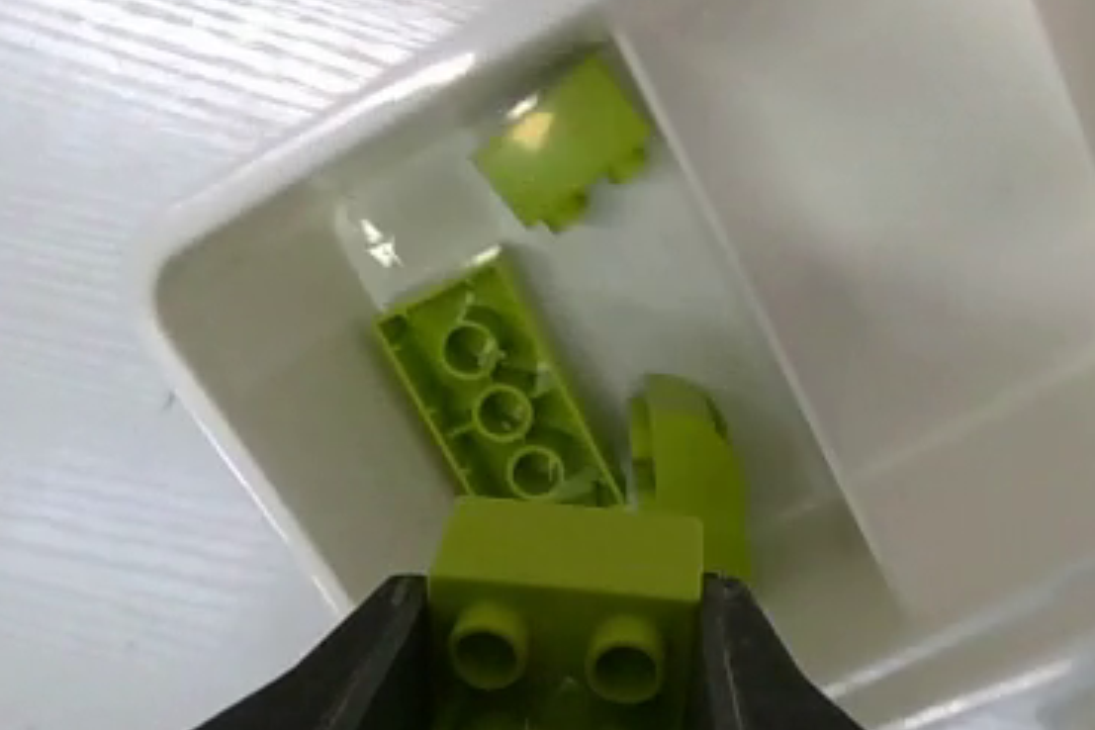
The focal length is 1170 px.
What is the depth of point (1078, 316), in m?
0.278
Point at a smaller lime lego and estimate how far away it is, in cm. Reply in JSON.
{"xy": [562, 609], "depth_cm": 13.2}
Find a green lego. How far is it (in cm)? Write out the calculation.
Position in the image: (574, 135)
Edges: (501, 195), (630, 100)
Size in pixels = √((630 - 501)² + (195 - 100)²) = 160 px
True size ≈ 3.1 cm
Depth = focal length × true size / size in pixels = 1170 × 3.1 / 160 = 22.7 cm
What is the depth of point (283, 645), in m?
0.303
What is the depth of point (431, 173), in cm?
26.2
